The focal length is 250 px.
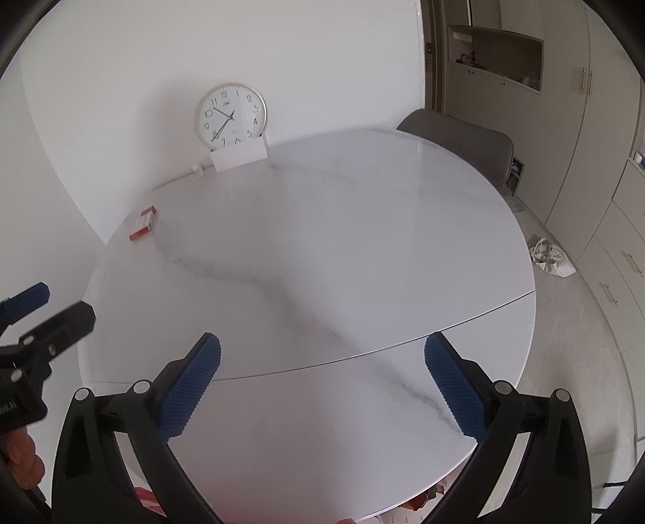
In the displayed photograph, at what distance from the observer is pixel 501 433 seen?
4.5 centimetres

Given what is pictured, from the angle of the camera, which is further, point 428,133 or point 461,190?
point 428,133

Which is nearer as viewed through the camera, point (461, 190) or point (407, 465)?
point (407, 465)

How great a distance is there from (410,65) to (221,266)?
95.5 cm

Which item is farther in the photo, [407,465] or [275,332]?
[275,332]

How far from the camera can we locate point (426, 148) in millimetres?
701

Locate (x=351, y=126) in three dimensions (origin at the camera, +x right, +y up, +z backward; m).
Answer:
(0.115, 0.538, -0.846)

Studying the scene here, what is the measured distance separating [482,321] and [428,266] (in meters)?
0.139

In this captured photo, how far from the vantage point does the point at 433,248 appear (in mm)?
440

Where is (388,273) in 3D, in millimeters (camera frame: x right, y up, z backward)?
(115, -13, -419)

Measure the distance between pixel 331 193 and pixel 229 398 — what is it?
19.30 inches

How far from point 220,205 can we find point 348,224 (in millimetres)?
368

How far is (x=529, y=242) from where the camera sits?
1.302 m

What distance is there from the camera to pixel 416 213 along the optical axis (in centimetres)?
50.7

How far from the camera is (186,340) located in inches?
15.19

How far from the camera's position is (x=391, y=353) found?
33.1 centimetres

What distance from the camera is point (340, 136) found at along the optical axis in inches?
32.50
